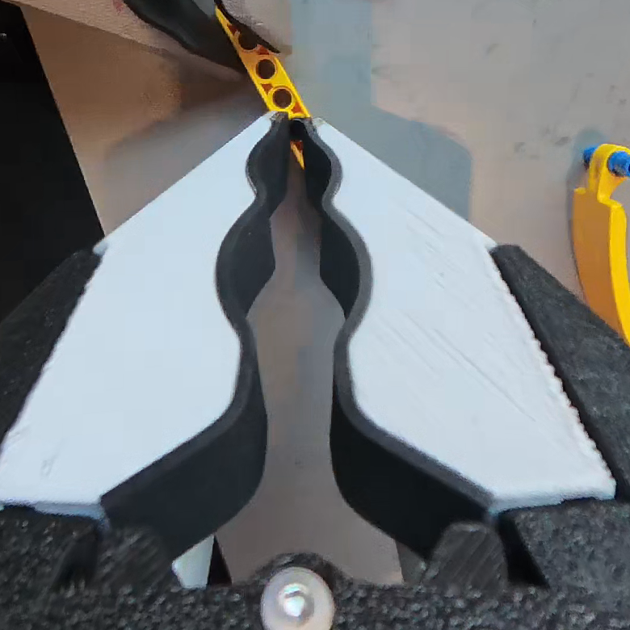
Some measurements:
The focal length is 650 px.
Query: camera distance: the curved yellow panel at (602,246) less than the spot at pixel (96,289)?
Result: No.
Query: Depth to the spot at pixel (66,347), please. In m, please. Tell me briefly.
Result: The distance between the lens and the spot at pixel (66,347) is 0.081m.
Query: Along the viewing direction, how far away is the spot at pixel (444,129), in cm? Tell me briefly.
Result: The z-distance from the camera to the spot at pixel (444,129) is 15.8cm.
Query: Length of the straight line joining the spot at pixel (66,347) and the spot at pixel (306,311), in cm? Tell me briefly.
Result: Straight-line distance, the spot at pixel (66,347) to the spot at pixel (306,311): 10.0cm.
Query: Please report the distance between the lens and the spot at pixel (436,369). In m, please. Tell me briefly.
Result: The distance between the lens and the spot at pixel (436,369) is 0.080m.
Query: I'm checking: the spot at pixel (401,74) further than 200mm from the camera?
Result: No.
